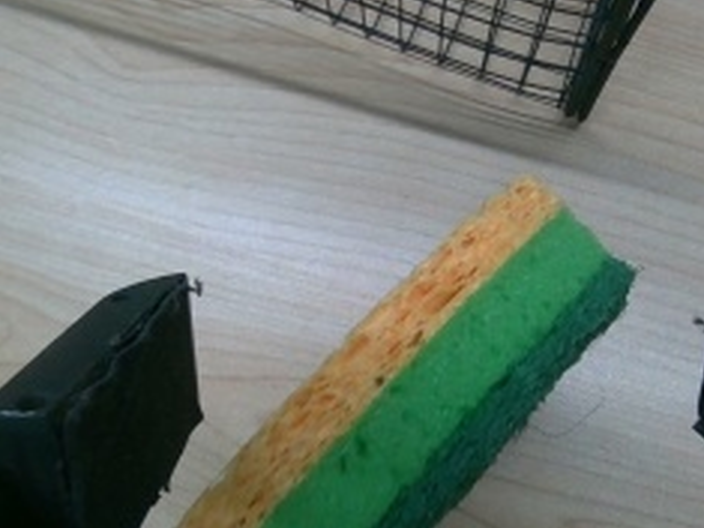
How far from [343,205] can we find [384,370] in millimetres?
114

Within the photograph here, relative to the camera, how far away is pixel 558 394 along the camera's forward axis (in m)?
0.182

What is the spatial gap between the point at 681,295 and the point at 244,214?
13.4 centimetres

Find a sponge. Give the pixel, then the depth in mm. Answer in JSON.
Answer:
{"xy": [432, 391], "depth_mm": 92}

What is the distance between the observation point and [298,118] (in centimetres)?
21.2

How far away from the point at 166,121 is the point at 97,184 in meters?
0.030

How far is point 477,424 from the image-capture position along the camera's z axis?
0.298 feet

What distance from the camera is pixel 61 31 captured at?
229 millimetres

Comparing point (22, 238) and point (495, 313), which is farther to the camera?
point (22, 238)

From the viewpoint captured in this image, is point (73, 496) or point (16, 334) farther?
point (16, 334)

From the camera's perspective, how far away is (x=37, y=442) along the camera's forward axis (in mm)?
63

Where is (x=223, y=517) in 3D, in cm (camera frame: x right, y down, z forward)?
(-1.8, 3.5, 9.1)

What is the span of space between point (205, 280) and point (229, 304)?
0.011 meters

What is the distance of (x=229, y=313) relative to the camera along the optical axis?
0.198 m

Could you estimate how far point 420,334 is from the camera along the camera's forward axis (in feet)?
0.312

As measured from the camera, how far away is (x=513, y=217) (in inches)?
4.01

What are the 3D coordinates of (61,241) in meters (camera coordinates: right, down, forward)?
(-0.091, -0.007, 0.210)

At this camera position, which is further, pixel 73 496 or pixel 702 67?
pixel 702 67
